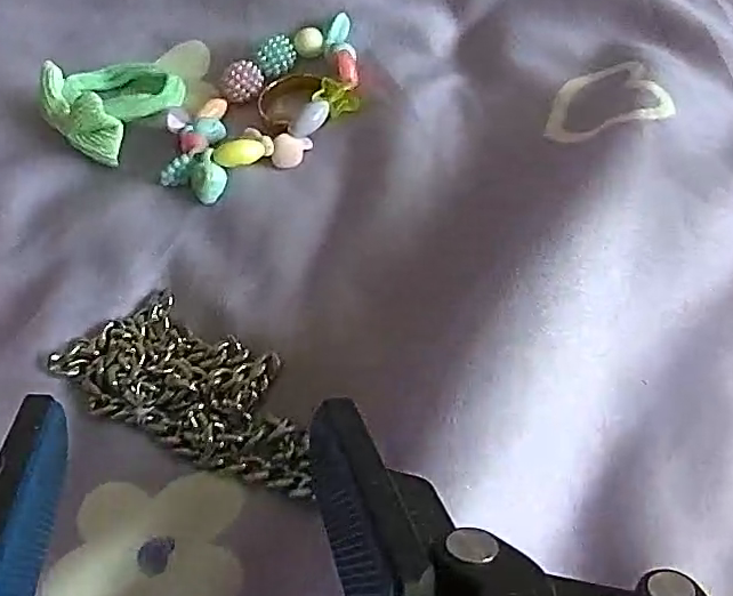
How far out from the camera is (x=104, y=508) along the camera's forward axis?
0.140 metres

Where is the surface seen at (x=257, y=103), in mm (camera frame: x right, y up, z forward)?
(-31, 58, 202)

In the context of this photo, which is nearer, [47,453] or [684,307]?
[47,453]

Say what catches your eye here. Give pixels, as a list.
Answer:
- chain [178, 397]

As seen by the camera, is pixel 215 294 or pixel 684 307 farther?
pixel 215 294

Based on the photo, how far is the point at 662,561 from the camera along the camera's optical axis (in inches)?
4.93

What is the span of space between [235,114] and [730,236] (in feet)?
0.467

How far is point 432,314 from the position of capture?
0.497ft

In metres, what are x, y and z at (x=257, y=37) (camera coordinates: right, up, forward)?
(-0.033, 0.085, 0.217)

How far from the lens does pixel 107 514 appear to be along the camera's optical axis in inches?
5.47

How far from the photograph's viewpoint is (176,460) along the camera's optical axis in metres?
0.148

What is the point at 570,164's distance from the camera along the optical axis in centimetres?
15.9

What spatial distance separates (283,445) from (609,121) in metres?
0.108

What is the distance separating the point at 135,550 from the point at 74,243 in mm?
94

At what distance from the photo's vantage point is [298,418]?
0.149m

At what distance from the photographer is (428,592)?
8.1 centimetres

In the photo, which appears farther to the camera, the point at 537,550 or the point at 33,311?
the point at 33,311

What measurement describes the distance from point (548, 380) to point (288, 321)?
0.208ft
